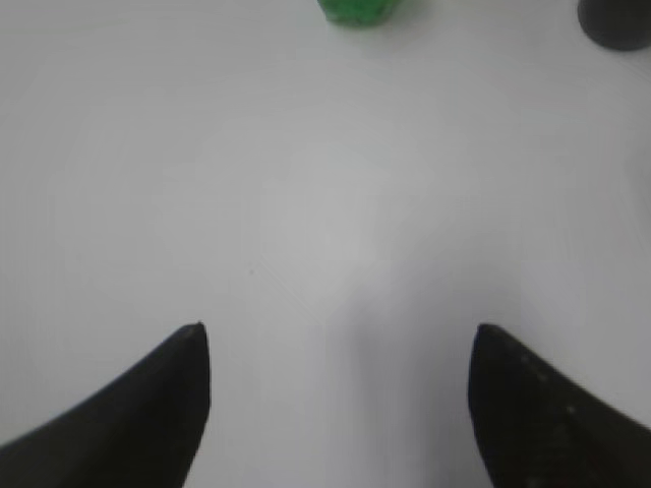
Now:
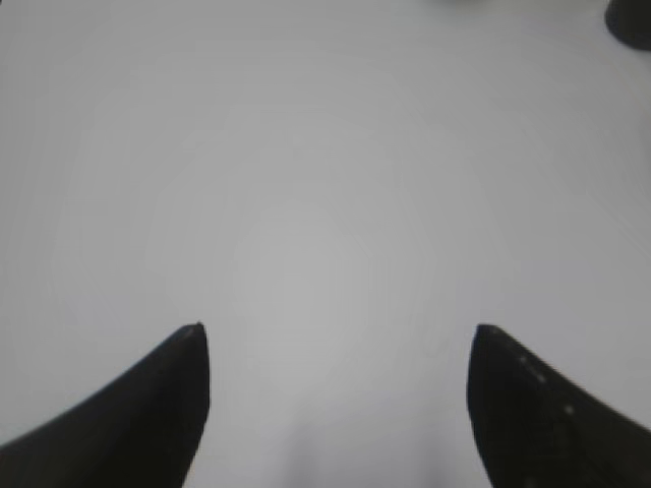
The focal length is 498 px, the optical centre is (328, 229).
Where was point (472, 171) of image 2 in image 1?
[434, 262]
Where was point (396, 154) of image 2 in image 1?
[350, 254]
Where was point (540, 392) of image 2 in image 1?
on the gripper
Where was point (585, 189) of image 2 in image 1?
[561, 266]
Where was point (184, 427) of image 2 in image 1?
on the gripper
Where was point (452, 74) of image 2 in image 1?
[398, 138]
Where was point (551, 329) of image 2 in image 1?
hidden
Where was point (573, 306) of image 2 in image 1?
hidden
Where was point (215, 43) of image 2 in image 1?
[134, 148]
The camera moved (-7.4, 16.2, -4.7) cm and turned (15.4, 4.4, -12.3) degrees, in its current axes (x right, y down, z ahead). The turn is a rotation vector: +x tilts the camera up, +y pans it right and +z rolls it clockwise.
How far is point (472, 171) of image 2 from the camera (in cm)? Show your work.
Match in image 1: (434, 262)
Lens distortion: small
With the camera's turn undone = (434, 262) rotated by (-15.4, -4.4, 12.3) degrees = (375, 419)
Shift in y = 419 − 171 = 248 px
Pixels from centre = 419 − 229 = 190 px
Depth = (focal length × move down − pixels from centre × move ahead) / shift = (498 × 16.2 − 190 × (-4.7)) / 248 = (8067.6 − (-893)) / 248 = 8960.6 / 248 = 36.1 cm
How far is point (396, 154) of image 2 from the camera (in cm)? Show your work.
Match in image 1: (350, 254)
Lens distortion: small
With the camera's turn undone = (350, 254) rotated by (-15.4, -4.4, 12.3) degrees = (291, 393)
Shift in y = 393 − 154 = 239 px
Pixels from centre = 393 − 229 = 164 px
Depth = (focal length × move down − pixels from centre × move ahead) / shift = (498 × 16.2 − 164 × (-4.7)) / 239 = (8067.6 − (-770.8)) / 239 = 8838.4 / 239 = 37.0 cm
